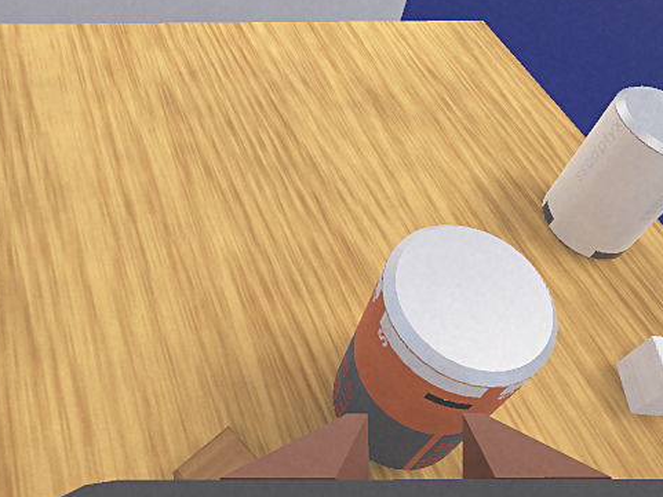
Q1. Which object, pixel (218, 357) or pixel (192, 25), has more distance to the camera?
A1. Pixel (192, 25)

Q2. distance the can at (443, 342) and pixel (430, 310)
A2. 13 millimetres

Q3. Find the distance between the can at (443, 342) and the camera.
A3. 193 millimetres

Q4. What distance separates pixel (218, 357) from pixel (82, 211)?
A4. 120 millimetres

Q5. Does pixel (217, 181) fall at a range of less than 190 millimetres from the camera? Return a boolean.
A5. False

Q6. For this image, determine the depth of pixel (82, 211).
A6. 333 millimetres

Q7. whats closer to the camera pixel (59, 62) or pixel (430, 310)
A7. Pixel (430, 310)

